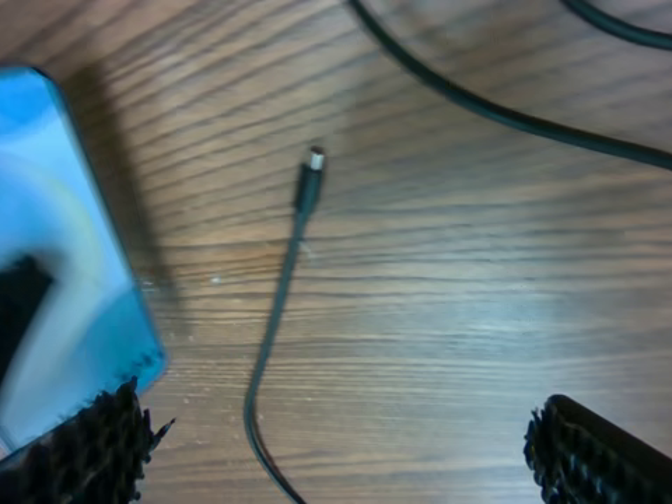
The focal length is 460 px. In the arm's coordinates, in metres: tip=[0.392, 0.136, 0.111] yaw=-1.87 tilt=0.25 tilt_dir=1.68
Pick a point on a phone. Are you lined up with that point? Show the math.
Phone: pixel (6, 202)
Going straight down, the gripper lands at: (415, 197)
Offset right in the image ≈ -0.144 m
Offset up in the image ≈ 0.009 m
Image right, in the arm's axes = (cos(yaw), sin(yaw)) = (cos(-1.87), sin(-1.87)) = (-0.295, -0.956)
Image up, in the arm's axes = (-sin(yaw), cos(yaw)) = (0.956, -0.295)
Move = offset right · image right + offset up · image up = -0.144 · (-0.295, -0.956) + 0.009 · (0.956, -0.295) = (0.051, 0.135) m
Target = tip + move = (0.392, 0.136) + (0.051, 0.135) = (0.443, 0.271) m
Length of the move = √(0.051² + 0.135²) = 0.144 m
Lined up (within 0.02 m)? 0.144 ≥ 0.02, so no
